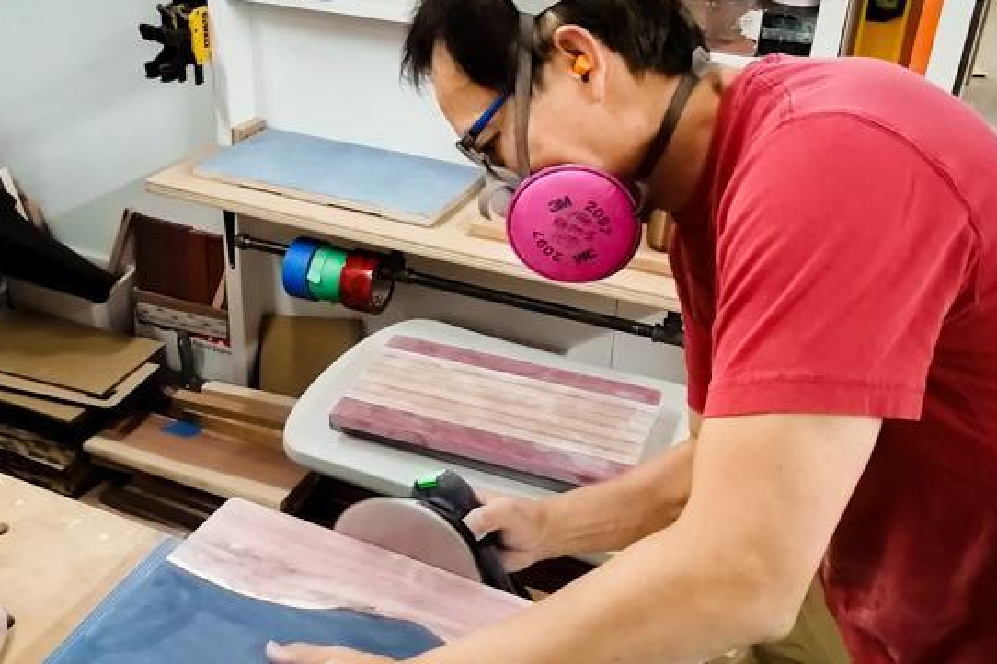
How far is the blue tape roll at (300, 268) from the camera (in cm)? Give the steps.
Edges: (302, 237), (297, 298)
Actual size ~ 12.2 cm
Size in the image = sqrt((302 - 297)**2 + (298 - 237)**2) = 61 px
Focal length ~ 1110 px
Depth = focal length * actual size / size in the image = 1110 * 12.2 / 61 = 222.0 cm
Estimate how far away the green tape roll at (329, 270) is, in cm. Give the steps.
Edges: (329, 245), (320, 301)
Actual size ~ 11.1 cm
Size in the image = sqrt((329 - 320)**2 + (301 - 245)**2) = 57 px
Depth = focal length * actual size / size in the image = 1110 * 11.1 / 57 = 216.2 cm
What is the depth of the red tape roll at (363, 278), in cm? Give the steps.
Edges: (367, 251), (367, 313)
Actual size ~ 12.1 cm
Size in the image = 313 - 251 = 62 px
Depth = focal length * actual size / size in the image = 1110 * 12.1 / 62 = 216.6 cm
